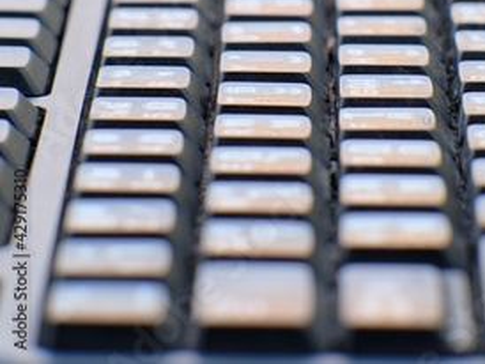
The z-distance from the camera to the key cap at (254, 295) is 27.6 centimetres.
